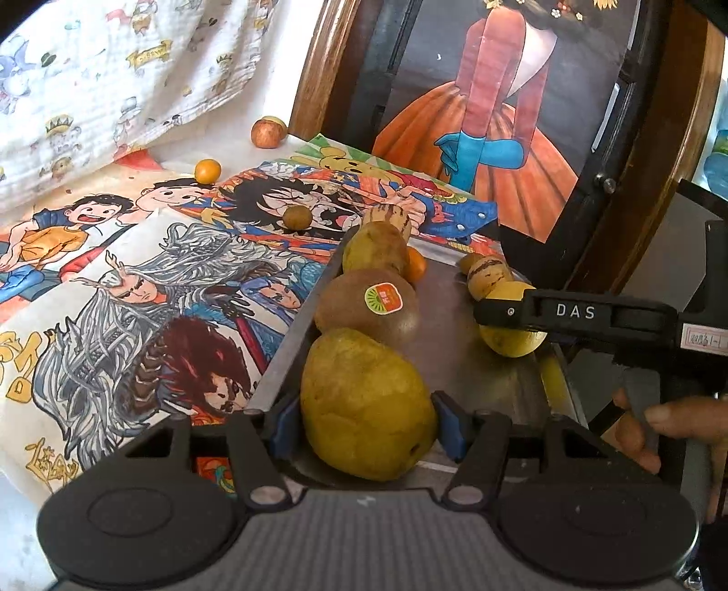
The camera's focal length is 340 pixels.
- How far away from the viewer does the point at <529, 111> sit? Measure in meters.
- 0.708 m
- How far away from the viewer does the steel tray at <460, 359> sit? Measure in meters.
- 0.228 m
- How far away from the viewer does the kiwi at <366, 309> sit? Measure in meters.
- 0.177 m
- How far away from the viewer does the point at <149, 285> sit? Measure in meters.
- 0.193 m
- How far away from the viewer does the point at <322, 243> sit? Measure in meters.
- 0.312 m
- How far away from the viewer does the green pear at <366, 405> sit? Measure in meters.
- 0.114 m
